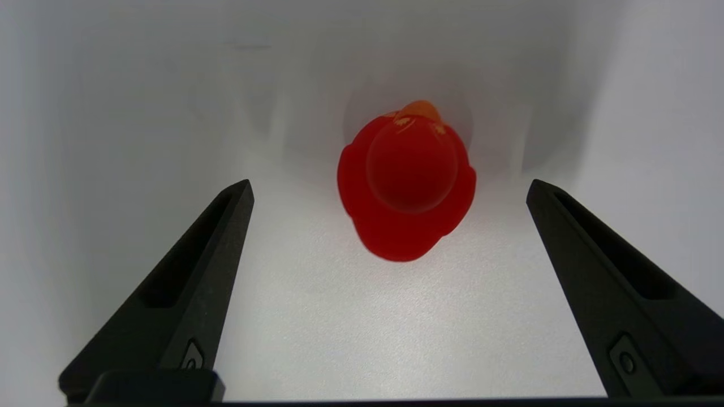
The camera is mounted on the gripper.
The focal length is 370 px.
So how far away from us is the point at <565, 178> in this picture in cm? -> 13.4 centimeters
Tell me the distance from the viewpoint to the point at <698, 57>. Use cm. -> 12.0 centimeters
Is it the duck located at <406, 193> or the point at <36, 284> that's farther from the camera? -> the point at <36, 284>
farther from camera: the point at <283, 326> than the point at <663, 169>? Answer yes or no. -> yes
How far does the camera sit from the point at <362, 369> in cm? -> 16.2 centimeters
